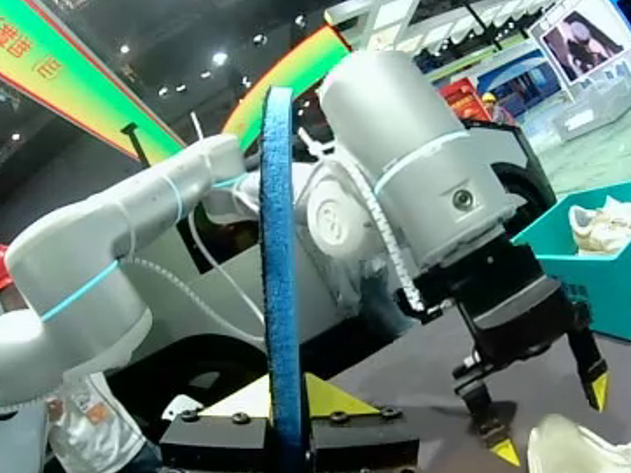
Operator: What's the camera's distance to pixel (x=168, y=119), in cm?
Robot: 658.9 centimetres
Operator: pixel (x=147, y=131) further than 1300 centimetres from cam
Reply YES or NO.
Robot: NO
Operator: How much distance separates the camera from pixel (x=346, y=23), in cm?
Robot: 691.9 centimetres
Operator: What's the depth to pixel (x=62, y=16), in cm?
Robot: 373.8 centimetres
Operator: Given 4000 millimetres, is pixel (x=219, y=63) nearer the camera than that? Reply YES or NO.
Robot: NO
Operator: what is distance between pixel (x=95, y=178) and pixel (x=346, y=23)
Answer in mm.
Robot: 5900 millimetres
